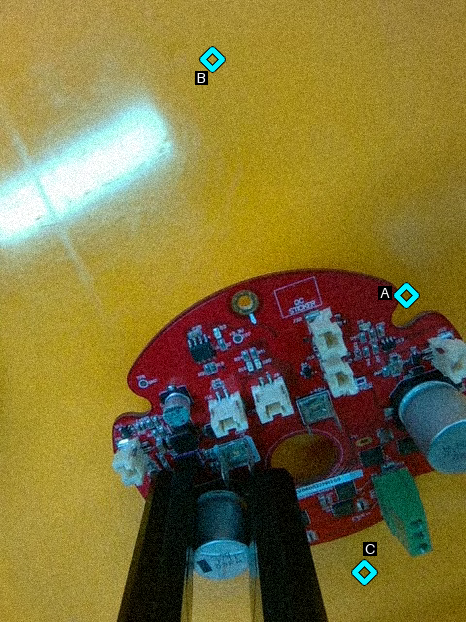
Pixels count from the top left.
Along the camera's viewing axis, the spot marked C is 0.123 m out.
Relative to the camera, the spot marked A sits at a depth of 0.100 m.
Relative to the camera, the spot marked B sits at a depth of 0.089 m.
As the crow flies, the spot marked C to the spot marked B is 0.157 m.
